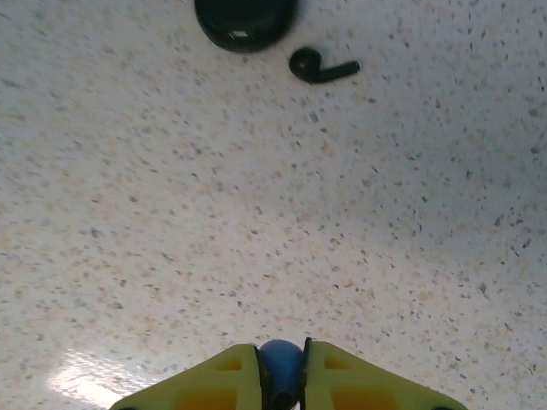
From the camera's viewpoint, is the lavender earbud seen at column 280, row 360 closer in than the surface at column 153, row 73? Yes.
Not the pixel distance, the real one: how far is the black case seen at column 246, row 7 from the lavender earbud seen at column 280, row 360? 15.5 cm.
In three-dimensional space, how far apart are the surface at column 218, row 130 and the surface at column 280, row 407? 14.0 cm.
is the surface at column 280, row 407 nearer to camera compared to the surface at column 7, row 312 Yes.
